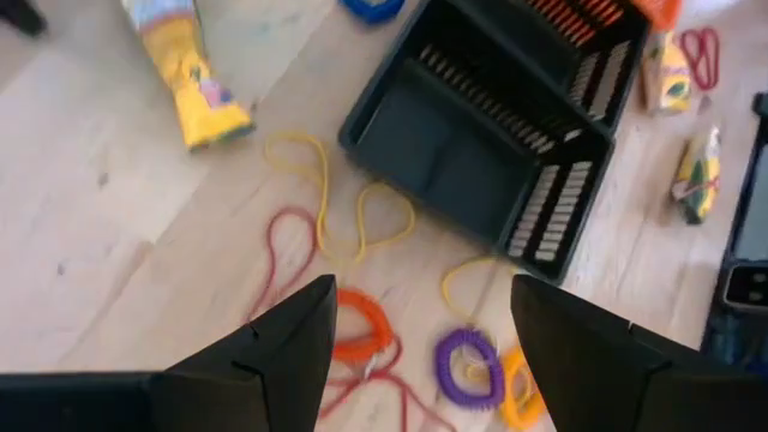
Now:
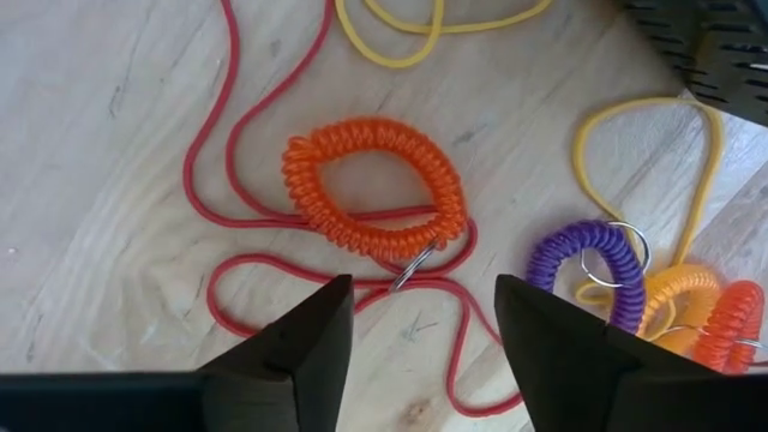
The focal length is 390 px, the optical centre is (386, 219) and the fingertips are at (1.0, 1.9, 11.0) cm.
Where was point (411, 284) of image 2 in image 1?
[370, 379]
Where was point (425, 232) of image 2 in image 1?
[373, 344]
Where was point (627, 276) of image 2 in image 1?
[491, 359]
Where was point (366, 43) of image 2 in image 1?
[332, 256]
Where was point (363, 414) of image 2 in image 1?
out of view
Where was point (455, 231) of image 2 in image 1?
[389, 341]
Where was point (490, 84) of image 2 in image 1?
[394, 266]
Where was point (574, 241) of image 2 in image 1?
[454, 340]
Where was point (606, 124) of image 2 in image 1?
[457, 275]
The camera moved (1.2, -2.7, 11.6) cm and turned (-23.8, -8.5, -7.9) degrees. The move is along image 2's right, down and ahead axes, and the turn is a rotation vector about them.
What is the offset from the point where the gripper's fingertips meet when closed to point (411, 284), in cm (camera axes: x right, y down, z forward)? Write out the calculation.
In image 1: (370, 379)
Lens distortion: small
With the camera's turn undone = (370, 379) rotated by (23.8, 8.5, 7.9) degrees = (418, 210)
Disparity in y = 210 - 284 = -74 px
Pixels from centre = 210 - 219 = -9 px
Depth = (focal length × move down - pixels from centre × move ahead) / disparity = (390 × (-2.7) - (-9) × 11.6) / (-74) = (-1053 - (-104.4)) / (-74) = -948.6 / (-74) = 12.8 cm
Right of the camera = (x - centre x) × depth / focal length = (411 - 386) × 12.8 / 390 = 0.8 cm
Down from the camera = (y - centre y) × depth / focal length = (284 - 219) × 12.8 / 390 = 2.1 cm
From the fingertips = (right, down, depth) - fingertips = (0.8, 2.1, 12.8) - (1.0, 1.9, 11.0) = (-0.2, 0.2, 1.8) cm
Between the fingers? no
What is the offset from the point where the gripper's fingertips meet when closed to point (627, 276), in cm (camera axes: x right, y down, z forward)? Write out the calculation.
In image 1: (491, 359)
Lens distortion: small
With the camera's turn undone = (491, 359) rotated by (23.8, 8.5, 7.9) degrees = (538, 211)
Disparity in x = 538 - 627 = -89 px
Pixels from centre = 538 - 386 = 152 px
Depth = (focal length × move right - pixels from centre × move ahead) / disparity = (390 × 1.2 - 152 × 11.6) / (-89) = (468 - 1763.2) / (-89) = -1295.2 / (-89) = 14.6 cm
Right of the camera = (x - centre x) × depth / focal length = (627 - 386) × 14.6 / 390 = 9.0 cm
Down from the camera = (y - centre y) × depth / focal length = (276 - 219) × 14.6 / 390 = 2.1 cm
From the fingertips = (right, down, depth) - fingertips = (9.0, 2.1, 14.6) - (1.0, 1.9, 11.0) = (8.0, 0.2, 3.6) cm
Between the fingers? no
